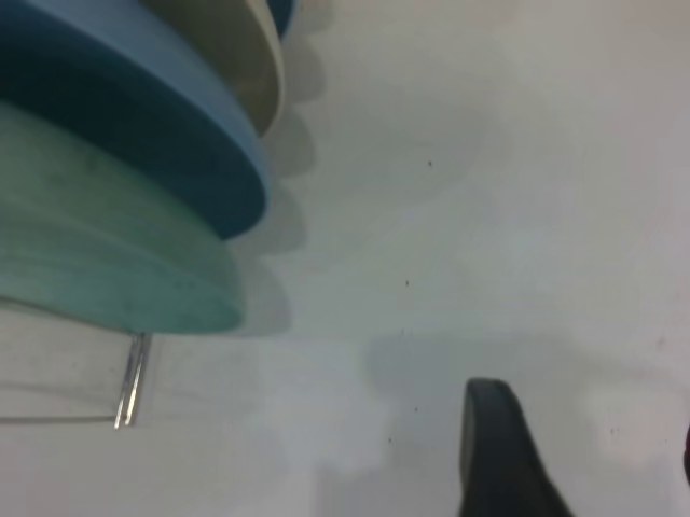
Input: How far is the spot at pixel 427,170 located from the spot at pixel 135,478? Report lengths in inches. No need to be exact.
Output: 8 inches
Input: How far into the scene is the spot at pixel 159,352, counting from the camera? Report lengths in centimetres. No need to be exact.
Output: 30 centimetres
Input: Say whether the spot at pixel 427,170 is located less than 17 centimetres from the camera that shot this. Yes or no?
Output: no
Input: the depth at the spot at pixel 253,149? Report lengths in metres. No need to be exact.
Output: 0.19 metres
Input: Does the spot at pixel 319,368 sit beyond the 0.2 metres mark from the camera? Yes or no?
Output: yes
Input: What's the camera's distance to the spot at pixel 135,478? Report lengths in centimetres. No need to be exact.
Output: 29 centimetres
